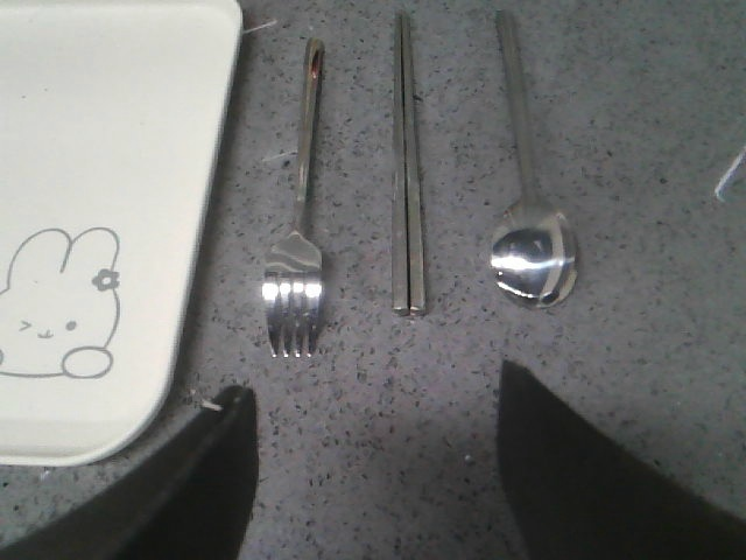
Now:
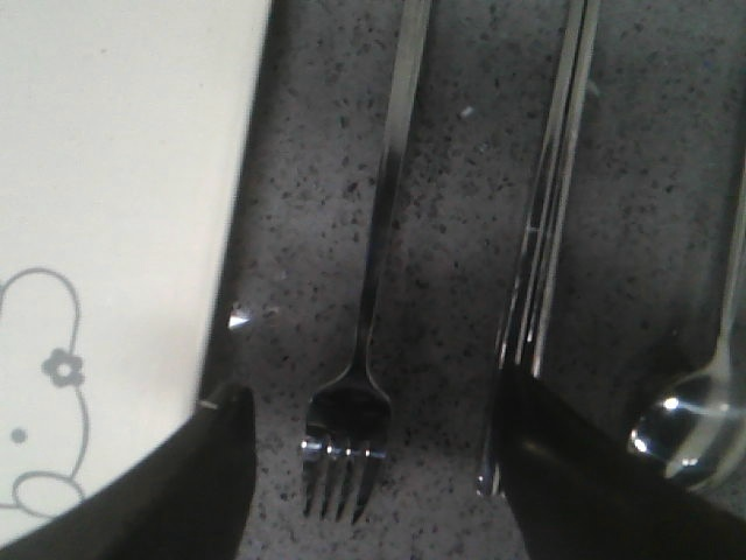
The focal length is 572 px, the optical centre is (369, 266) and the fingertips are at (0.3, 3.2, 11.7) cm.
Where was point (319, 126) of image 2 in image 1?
[265, 138]
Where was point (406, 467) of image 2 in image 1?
[344, 312]
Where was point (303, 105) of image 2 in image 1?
[254, 131]
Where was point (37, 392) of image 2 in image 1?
[87, 297]
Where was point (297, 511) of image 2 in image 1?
[268, 353]
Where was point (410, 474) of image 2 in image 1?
[348, 316]
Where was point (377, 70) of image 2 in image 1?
[294, 111]
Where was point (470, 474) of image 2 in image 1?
[390, 309]
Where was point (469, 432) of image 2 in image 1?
[384, 283]
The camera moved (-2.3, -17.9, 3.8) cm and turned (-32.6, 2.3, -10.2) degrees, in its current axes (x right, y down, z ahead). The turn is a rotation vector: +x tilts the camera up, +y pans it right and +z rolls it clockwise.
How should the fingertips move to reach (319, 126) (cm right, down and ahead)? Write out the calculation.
Match in image 1: (265, 138)
Lens distortion: small
Without the rotation = (265, 138) rotated by (32.6, -2.3, 10.2) degrees = (266, -343)
Parallax in y = -343 − 126 = -469 px
Pixels from centre = -343 − 266 = -609 px
Depth = (focal length × move down − pixels from centre × move ahead) / parallax = (572 × (-17.9) − (-609) × 3.8) / (-469) = (-10238.8 − (-2314.2)) / (-469) = -7924.6 / (-469) = 16.9 cm
Right of the camera = (x − centre x) × depth / focal length = (319 − 369) × 16.9 / 572 = -1.5 cm
Down from the camera = (y − centre y) × depth / focal length = (126 − 266) × 16.9 / 572 = -4.1 cm
Offset = (right, down, depth) − fingertips = (-1.5, -4.1, 16.9) − (0.3, 3.2, 11.7) = (-1.8, -7.3, 5.2) cm
Would closing now pinch that exact spot? no
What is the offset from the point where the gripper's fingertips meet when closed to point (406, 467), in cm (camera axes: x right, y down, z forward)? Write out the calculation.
Match in image 1: (344, 312)
Lens distortion: small
Without the rotation = (344, 312) rotated by (32.6, -2.3, 10.2) degrees = (339, -45)
Parallax in y = -45 − 467 = -512 px
Pixels from centre = -45 − 266 = -311 px
Depth = (focal length × move down − pixels from centre × move ahead) / parallax = (572 × (-17.9) − (-311) × 3.8) / (-512) = (-10238.8 − (-1181.8)) / (-512) = -9057 / (-512) = 17.7 cm
Right of the camera = (x − centre x) × depth / focal length = (406 − 369) × 17.7 / 572 = 1.1 cm
Down from the camera = (y − centre y) × depth / focal length = (467 − 266) × 17.7 / 572 = 6.2 cm
Offset = (right, down, depth) − fingertips = (1.1, 6.2, 17.7) − (0.3, 3.2, 11.7) = (0.8, 3.0, 6.0) cm
Would closing now pinch that exact spot? no
